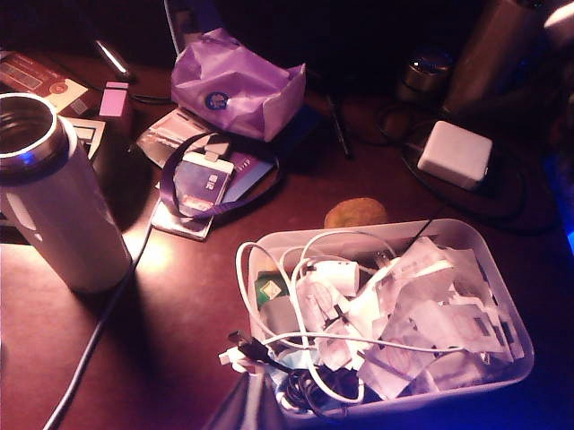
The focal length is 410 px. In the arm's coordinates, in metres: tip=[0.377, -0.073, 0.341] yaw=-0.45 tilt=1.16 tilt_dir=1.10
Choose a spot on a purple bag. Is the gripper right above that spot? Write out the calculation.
Purple bag: at (244, 94)
Spot straight below the gripper: below the picture
Gap right in the picture ≈ -0.040 m
Gap up in the picture ≈ 0.364 m
Picture right, in the arm's axes = (cos(yaw), sin(yaw)) = (cos(-0.45), sin(-0.45)) = (0.900, -0.435)
Picture up, in the arm's axes = (-sin(yaw), cos(yaw)) = (0.435, 0.900)
Move = gap right × picture right + gap up × picture up = -0.040 × (0.900, -0.435) + 0.364 × (0.435, 0.900) = (0.122, 0.345) m
New position = tip + move = (0.377, -0.073) + (0.122, 0.345) = (0.499, 0.272) m
Length of the move = √(0.122² + 0.345²) = 0.366 m
Lined up (within 0.02 m)? 0.366 ≥ 0.02, so no
